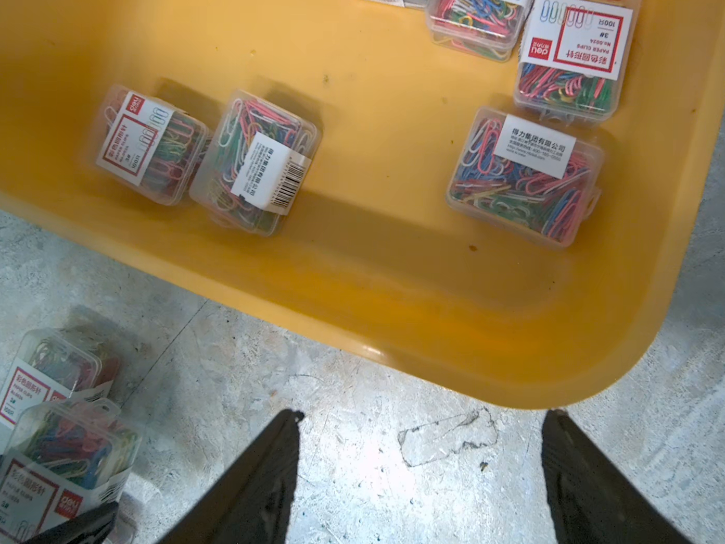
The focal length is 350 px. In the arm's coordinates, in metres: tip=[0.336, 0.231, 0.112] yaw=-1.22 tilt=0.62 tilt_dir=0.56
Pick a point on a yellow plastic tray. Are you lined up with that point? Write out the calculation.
Yellow plastic tray: at (186, 10)
Spot straight below the gripper: (430, 393)
Error right in the picture ≈ -0.175 m
Error up in the picture ≈ 0.211 m
Picture right, in the arm's axes = (cos(yaw), sin(yaw)) = (cos(-1.22), sin(-1.22)) = (0.344, -0.939)
Picture up, in the arm's axes = (-sin(yaw), cos(yaw)) = (0.939, 0.344)
Move = error right × picture right + error up × picture up = -0.175 × (0.344, -0.939) + 0.211 × (0.939, 0.344) = (0.138, 0.237) m
New position = tip + move = (0.336, 0.231) + (0.138, 0.237) = (0.474, 0.468) m
Length of the move = √(0.138² + 0.237²) = 0.274 m
Lined up (within 0.02 m)? 0.274 ≥ 0.02, so no
